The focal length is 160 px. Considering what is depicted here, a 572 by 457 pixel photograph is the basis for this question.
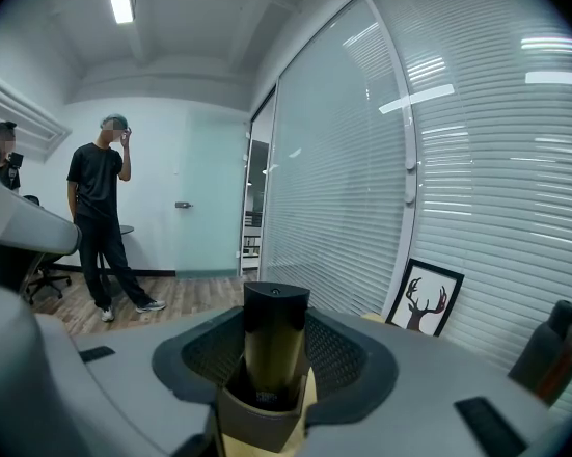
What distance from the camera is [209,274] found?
6.818 ft

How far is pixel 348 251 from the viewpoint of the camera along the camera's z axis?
1.967 feet

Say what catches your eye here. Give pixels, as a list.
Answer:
- bottle [275, 334]
- small brown holder [260, 421]

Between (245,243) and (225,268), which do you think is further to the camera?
(245,243)

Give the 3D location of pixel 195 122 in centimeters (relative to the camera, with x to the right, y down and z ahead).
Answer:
(-122.3, -147.8, 173.1)

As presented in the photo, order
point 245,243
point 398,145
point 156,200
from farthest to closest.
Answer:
point 245,243
point 156,200
point 398,145

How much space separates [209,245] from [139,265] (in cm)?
104.4

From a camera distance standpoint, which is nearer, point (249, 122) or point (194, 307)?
point (194, 307)

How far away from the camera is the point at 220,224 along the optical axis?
2088 millimetres

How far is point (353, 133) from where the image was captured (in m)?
0.57

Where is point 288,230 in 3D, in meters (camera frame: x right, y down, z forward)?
(0.014, 0.010, 1.014)

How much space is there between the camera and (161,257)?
1752 millimetres

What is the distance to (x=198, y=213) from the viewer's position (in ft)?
6.33

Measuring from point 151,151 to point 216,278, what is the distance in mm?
1995

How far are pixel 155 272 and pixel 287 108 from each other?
2477 millimetres

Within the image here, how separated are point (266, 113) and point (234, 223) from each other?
5.242 ft

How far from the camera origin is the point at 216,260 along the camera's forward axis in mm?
2120

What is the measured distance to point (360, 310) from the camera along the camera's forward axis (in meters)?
0.52
